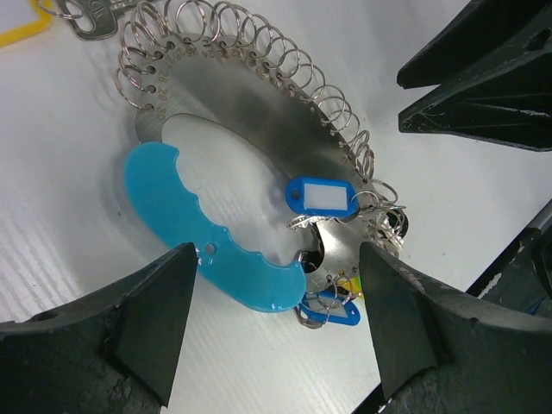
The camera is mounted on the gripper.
How deep is the blue tag near (311, 196) relative to the fingertips, in the gripper's pointing direction in centimeters? 4.8
What's the along-axis gap between the gripper tips and the yellow tag near (23, 19) in centimeters? 7.3
How far would my fingertips travel in a straight line to get to the blue handle near (265, 286) in centimeters? 3.6
Please say if the blue tag near (311, 196) is on the left or right of the tool. right
